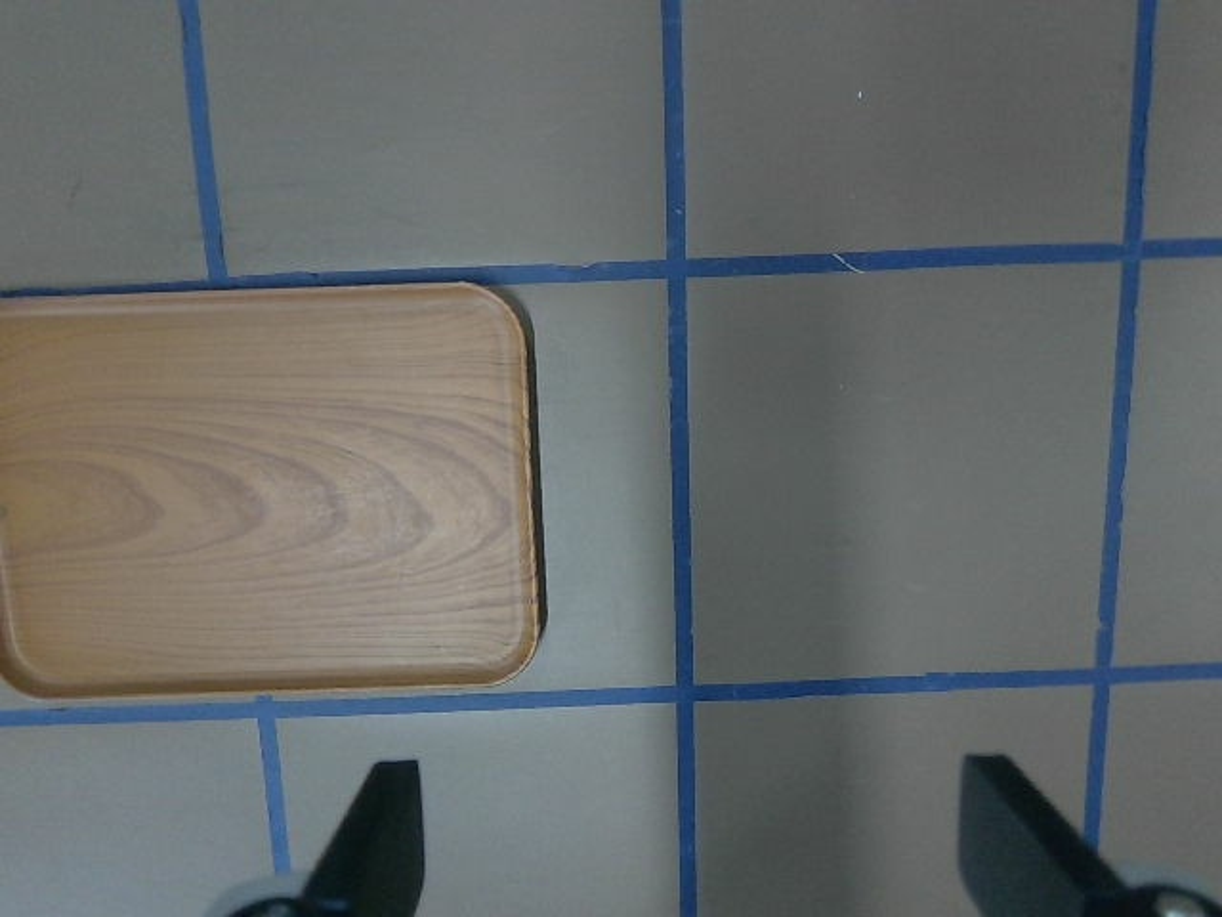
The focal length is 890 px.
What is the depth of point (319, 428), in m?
0.48
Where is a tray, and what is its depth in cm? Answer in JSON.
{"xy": [270, 488], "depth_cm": 48.7}
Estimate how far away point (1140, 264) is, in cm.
47.2
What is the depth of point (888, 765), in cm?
52.2
